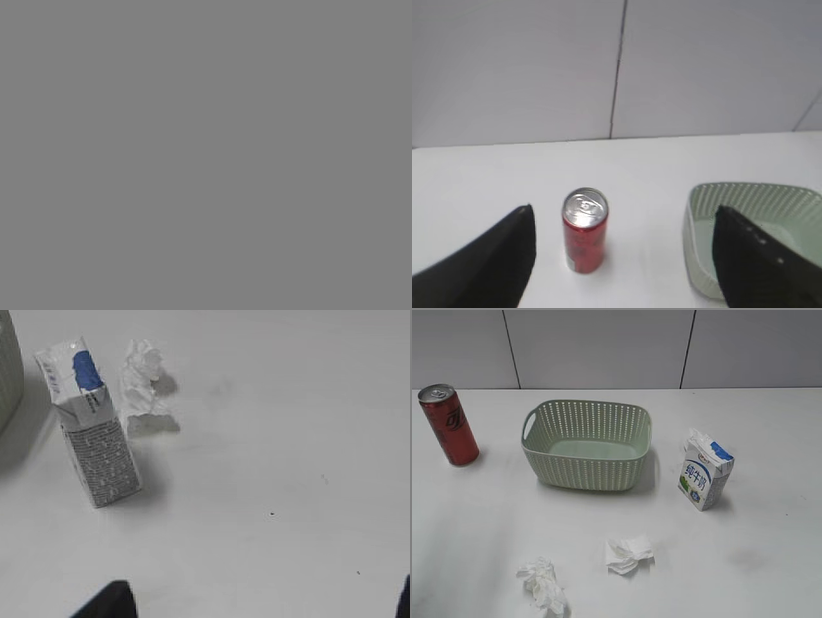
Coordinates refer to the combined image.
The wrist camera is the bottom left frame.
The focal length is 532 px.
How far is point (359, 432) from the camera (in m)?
0.447
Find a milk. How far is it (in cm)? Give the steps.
Pixel: (92, 422)
Opposite edges: (59, 344), (117, 500)
Span in the image = sqrt((117 - 59)^2 + (500 - 344)^2) = 166 px
Real span ≈ 11.5 cm
Depth = focal length * real span / span in the image = 532 * 11.5 / 166 = 36.9 cm
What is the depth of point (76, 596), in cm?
35.9
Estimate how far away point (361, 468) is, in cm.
42.2
